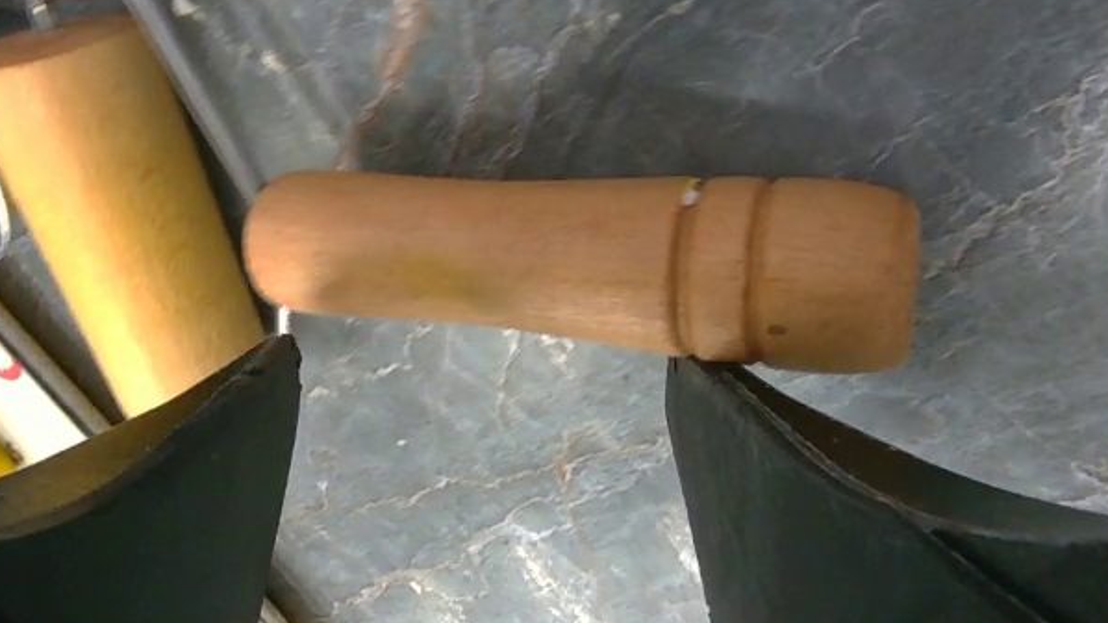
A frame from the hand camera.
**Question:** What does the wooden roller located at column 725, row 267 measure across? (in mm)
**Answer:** It measures about 26 millimeters.

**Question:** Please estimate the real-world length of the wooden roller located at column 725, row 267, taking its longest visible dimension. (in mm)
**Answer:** I make the wooden roller located at column 725, row 267 about 116 millimeters.

